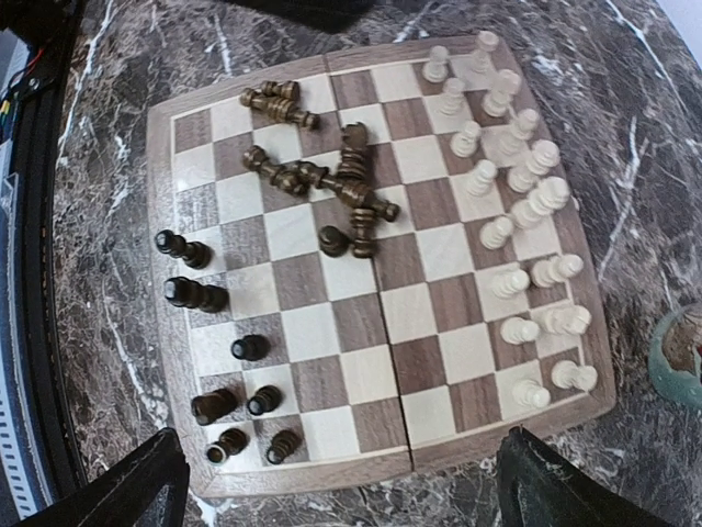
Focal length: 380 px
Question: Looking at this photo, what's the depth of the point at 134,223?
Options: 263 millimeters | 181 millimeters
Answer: 263 millimeters

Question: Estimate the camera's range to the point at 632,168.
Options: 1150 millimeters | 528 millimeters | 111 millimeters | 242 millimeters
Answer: 242 millimeters

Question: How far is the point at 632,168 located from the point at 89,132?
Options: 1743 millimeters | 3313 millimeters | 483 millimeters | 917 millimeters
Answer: 483 millimeters

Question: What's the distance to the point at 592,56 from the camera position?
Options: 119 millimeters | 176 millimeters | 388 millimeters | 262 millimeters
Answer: 262 millimeters

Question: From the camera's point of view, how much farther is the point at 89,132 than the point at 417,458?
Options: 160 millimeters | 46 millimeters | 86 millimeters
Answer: 86 millimeters

